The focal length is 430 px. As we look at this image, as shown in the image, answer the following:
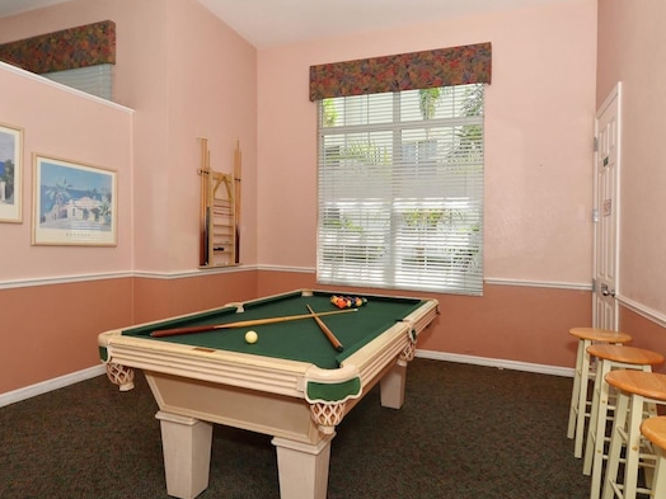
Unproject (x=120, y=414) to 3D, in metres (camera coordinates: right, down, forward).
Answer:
(-1.39, 1.08, 2.74)

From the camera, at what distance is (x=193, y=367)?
1559 millimetres

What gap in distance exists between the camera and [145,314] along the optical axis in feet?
12.1

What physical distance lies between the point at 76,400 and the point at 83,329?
0.63m

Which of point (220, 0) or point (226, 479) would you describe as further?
point (220, 0)

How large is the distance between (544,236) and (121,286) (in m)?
3.77

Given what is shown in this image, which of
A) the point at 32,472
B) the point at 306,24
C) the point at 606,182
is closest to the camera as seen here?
the point at 32,472

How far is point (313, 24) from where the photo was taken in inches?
171

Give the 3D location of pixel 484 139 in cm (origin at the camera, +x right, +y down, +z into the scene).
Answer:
(142, -104, 415)

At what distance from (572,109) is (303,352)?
3.48 metres

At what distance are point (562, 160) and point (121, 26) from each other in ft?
13.3

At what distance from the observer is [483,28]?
13.6 ft

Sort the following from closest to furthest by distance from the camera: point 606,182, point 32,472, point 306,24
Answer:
point 32,472 < point 606,182 < point 306,24

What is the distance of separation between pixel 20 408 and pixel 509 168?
433 centimetres

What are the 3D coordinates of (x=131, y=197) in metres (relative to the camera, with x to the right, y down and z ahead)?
(-1.78, -0.46, 3.72)

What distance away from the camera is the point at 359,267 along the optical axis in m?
4.59

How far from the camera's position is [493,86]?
13.5 ft

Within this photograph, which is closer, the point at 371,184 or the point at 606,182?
the point at 606,182

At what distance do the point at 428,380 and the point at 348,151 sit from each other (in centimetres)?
241

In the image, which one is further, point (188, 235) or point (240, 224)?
point (240, 224)

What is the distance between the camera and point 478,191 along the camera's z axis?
164 inches

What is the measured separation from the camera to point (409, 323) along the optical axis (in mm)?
2225

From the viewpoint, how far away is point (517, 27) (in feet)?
13.3
